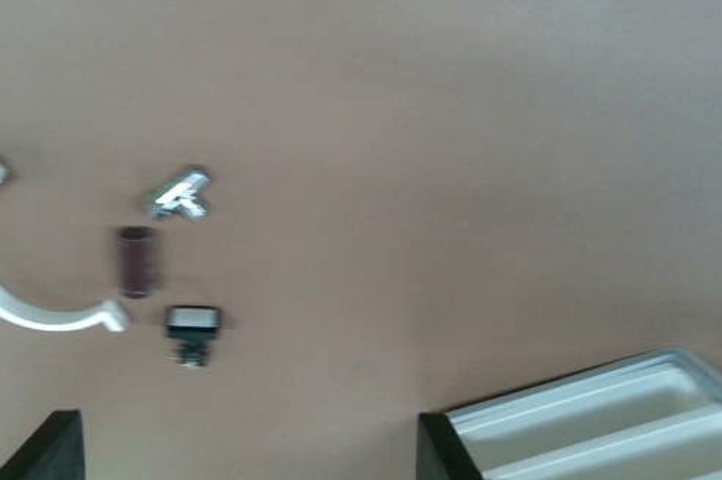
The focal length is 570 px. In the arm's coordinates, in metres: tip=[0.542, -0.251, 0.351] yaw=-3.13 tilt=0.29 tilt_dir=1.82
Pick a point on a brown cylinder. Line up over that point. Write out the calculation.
Brown cylinder: pixel (136, 239)
Where the gripper would land: (243, 153)
Gap right in the image ~ -0.096 m
Gap up in the image ~ -0.067 m
Image right, in the arm's axes = (cos(yaw), sin(yaw)) = (cos(-3.13), sin(-3.13)) = (-1.000, -0.012)
Image up, in the arm's axes = (-sin(yaw), cos(yaw)) = (0.012, -1.000)
Move = gap right * image right + gap up * image up = -0.096 * (-1.000, -0.012) + (-0.067) * (0.012, -1.000) = (0.095, 0.068) m
New position = tip + move = (0.542, -0.251) + (0.095, 0.068) = (0.637, -0.183) m
Length of the move = sqrt(0.095**2 + 0.068**2) = 0.117 m
Lined up before moving (within 0.02 m)? 0.117 >= 0.02, so no
